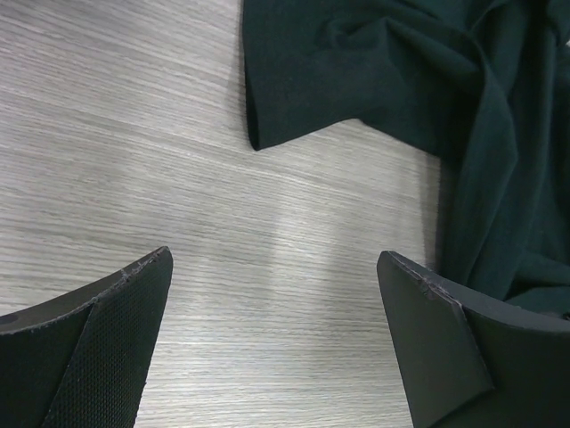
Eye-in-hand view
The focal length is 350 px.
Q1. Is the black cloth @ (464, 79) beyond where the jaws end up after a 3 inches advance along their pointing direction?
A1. Yes

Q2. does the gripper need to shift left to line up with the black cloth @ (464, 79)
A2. No

